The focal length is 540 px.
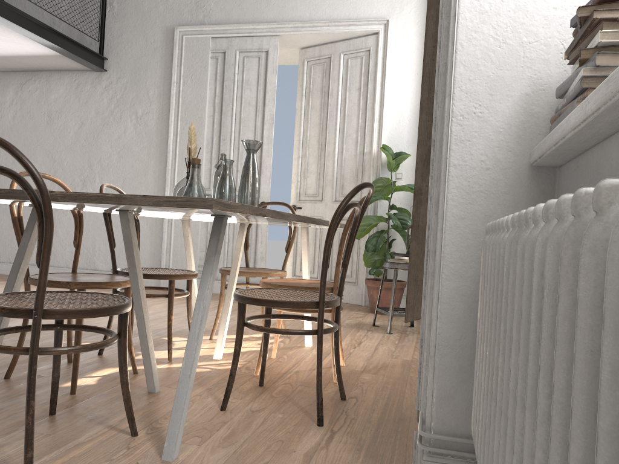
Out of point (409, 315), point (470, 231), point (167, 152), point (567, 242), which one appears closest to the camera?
point (567, 242)

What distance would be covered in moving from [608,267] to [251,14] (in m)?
6.05

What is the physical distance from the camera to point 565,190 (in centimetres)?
127

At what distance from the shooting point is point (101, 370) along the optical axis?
2.53 metres

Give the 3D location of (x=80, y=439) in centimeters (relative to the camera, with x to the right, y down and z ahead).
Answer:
(-74, 65, 172)

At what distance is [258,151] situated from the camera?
19.1ft

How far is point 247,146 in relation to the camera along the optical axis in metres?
2.73

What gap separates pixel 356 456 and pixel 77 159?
18.5 feet

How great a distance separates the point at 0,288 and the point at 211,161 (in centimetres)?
244

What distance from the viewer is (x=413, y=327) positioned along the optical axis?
14.2ft

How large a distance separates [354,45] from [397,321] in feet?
9.77

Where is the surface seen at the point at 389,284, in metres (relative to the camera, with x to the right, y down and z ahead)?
(0.73, 0.43, 4.88)

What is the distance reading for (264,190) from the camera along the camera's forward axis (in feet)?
19.0

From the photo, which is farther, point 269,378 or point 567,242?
point 269,378

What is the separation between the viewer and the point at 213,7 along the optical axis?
19.4 ft

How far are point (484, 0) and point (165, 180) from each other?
5.07 meters

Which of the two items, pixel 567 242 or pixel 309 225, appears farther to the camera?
pixel 309 225

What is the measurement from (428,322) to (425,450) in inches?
13.4

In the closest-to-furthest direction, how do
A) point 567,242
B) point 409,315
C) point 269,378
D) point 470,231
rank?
point 567,242
point 470,231
point 409,315
point 269,378

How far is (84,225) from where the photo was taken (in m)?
6.26

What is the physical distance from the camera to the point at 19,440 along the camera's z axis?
66.2 inches

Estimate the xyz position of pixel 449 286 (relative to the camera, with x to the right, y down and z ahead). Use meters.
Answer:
(0.37, 0.13, 1.42)
